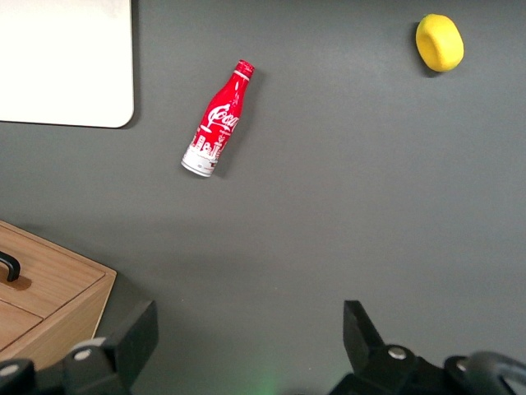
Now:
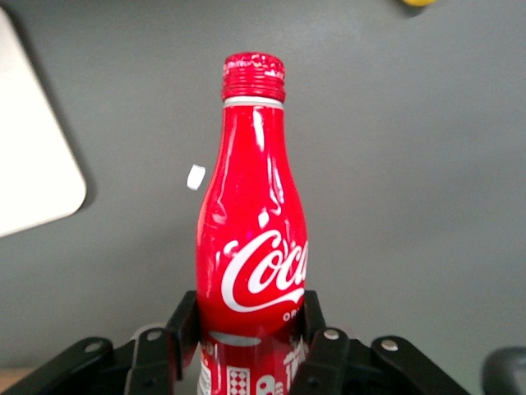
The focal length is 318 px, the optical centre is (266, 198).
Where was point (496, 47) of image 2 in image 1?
[487, 125]
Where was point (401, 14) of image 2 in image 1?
[420, 72]
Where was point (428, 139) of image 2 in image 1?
[407, 178]
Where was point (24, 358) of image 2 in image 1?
[38, 222]
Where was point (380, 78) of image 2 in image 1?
[385, 115]
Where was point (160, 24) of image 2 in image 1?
[234, 14]
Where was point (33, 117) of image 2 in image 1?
[117, 47]
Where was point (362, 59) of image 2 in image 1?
[376, 95]
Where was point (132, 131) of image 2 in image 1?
[183, 84]
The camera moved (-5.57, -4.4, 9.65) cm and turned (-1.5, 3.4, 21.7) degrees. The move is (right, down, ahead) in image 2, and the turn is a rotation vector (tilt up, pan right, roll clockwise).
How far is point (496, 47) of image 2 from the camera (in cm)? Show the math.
Same point in image 1: (487, 125)
Lens distortion: small
With the camera's turn undone = (487, 125) rotated by (1.5, -3.4, -21.7) degrees = (420, 48)
Disparity in x = 420 − 496 = -76 px
Pixels from centre = 420 − 266 = 154 px
Depth = (focal length × move right − pixels from centre × move ahead) ÷ disparity = (318 × (-5.57) − 154 × 9.65) ÷ (-76) = (-1771.26 − 1486.1) ÷ (-76) = -3257.36 ÷ (-76) = 42.9 cm
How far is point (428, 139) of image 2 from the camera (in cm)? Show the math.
Same point in image 1: (407, 178)
Lens distortion: small
With the camera's turn undone = (407, 178) rotated by (1.5, -3.4, -21.7) degrees = (367, 124)
Disparity in x = 367 − 428 = -61 px
Pixels from centre = 367 − 266 = 101 px
Depth = (focal length × move right − pixels from centre × move ahead) ÷ disparity = (318 × (-5.57) − 101 × 9.65) ÷ (-61) = (-1771.26 − 974.65) ÷ (-61) = -2745.91 ÷ (-61) = 45.0 cm
